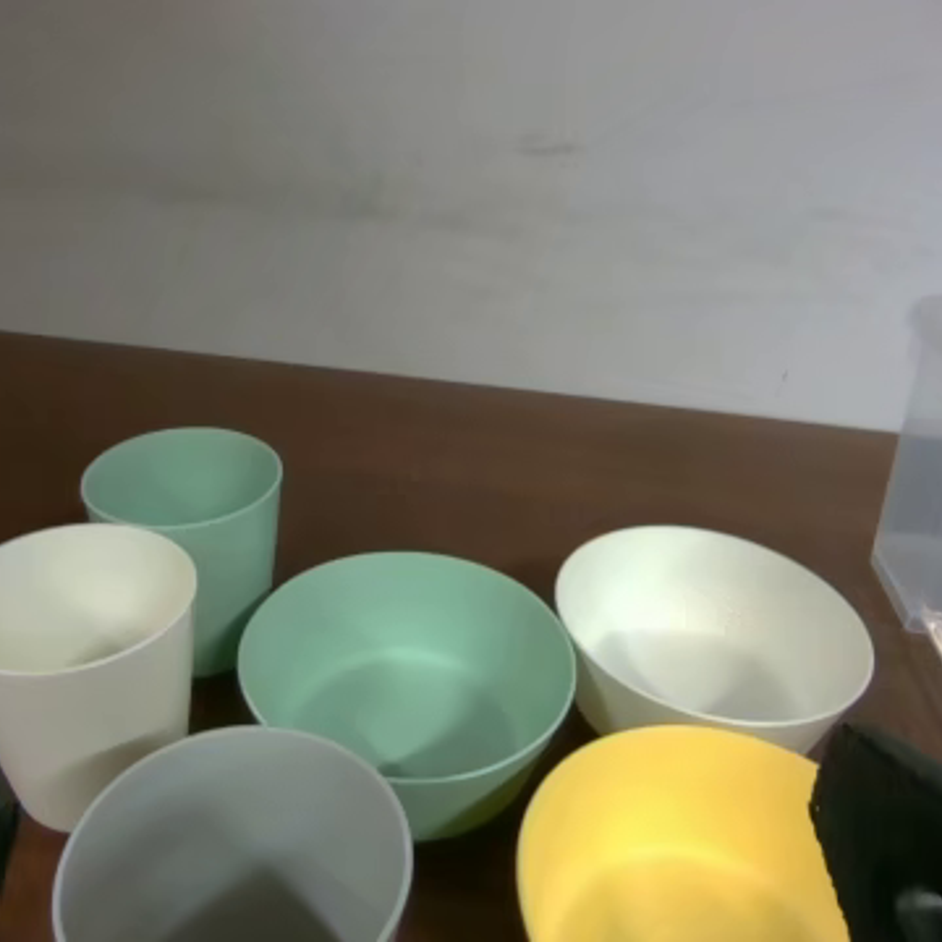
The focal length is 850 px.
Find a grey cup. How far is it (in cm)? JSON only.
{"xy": [242, 841], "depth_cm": 22.7}
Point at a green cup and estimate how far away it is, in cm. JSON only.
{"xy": [404, 652], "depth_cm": 36.6}
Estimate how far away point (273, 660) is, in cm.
32.2
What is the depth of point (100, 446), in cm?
53.0
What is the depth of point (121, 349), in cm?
66.9
